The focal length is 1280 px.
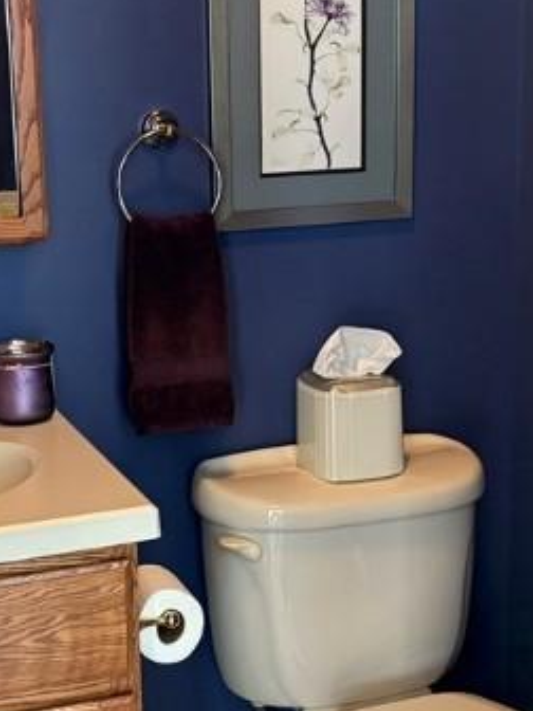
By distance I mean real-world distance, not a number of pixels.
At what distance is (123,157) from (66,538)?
0.73 meters

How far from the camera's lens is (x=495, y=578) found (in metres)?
2.37

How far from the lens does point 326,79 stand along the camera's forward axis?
2063mm

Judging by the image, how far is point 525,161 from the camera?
7.28ft

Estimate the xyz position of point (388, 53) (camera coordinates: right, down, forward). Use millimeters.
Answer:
(197, -493, 2096)

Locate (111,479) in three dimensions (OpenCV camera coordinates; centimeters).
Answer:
(-19, 15, 158)

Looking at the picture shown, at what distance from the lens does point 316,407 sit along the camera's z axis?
2036 mm

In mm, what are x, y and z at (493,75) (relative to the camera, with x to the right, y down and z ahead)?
(383, -476, 2192)

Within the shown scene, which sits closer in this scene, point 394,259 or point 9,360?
point 9,360

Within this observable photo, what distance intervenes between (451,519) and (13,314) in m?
0.76

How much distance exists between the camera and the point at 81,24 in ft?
6.22

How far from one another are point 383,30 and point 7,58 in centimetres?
63

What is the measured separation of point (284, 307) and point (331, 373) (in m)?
0.14

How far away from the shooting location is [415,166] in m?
2.16

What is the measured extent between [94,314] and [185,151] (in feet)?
0.96

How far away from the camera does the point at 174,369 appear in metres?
1.95

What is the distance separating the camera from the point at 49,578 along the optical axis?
1466 mm

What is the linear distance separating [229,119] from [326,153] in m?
0.18

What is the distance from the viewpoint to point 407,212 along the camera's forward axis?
216 cm
